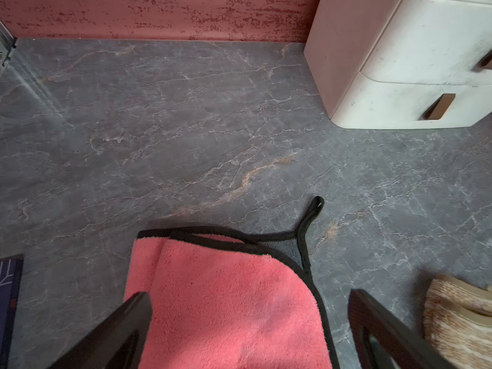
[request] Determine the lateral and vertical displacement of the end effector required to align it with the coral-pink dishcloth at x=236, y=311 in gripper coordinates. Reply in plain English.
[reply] To center the coral-pink dishcloth at x=236, y=311 on the tool axis, the gripper moves 1 centimeter left and 8 centimeters down.
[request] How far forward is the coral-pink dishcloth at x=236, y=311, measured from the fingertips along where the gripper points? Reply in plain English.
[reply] Projected onto the approach axis, the distance from the fingertips to the coral-pink dishcloth at x=236, y=311 comes to 4 centimeters.
